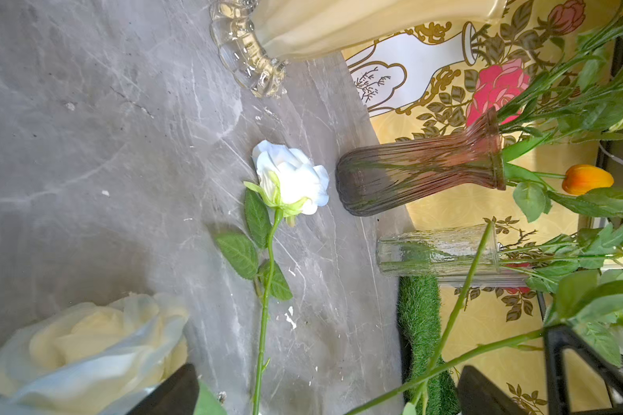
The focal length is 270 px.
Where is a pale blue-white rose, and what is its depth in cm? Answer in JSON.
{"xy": [293, 181], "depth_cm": 24.3}
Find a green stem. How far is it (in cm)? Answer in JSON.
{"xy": [278, 214], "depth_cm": 26.9}
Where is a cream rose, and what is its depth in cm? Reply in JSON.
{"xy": [80, 366], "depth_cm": 10.5}
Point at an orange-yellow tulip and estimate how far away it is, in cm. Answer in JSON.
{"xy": [586, 178], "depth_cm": 31.0}
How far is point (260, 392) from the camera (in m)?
0.252
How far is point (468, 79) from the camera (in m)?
0.499
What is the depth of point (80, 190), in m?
0.159
